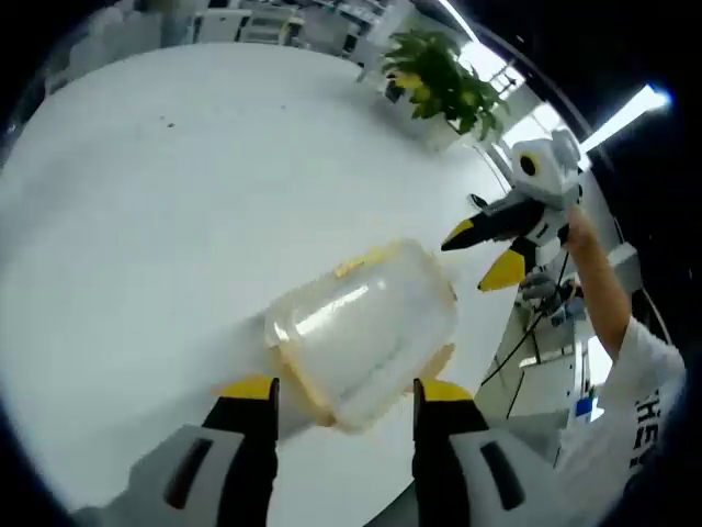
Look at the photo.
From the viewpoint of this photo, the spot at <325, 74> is 52.3 cm away.
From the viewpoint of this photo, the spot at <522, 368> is 195.9 cm away.
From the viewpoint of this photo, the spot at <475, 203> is 59.3 cm away.
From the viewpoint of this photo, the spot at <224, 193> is 22.0 cm away.
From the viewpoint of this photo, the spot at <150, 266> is 15.4 cm away.
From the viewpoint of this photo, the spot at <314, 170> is 30.3 cm away.
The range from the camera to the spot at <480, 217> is 22.9 cm.
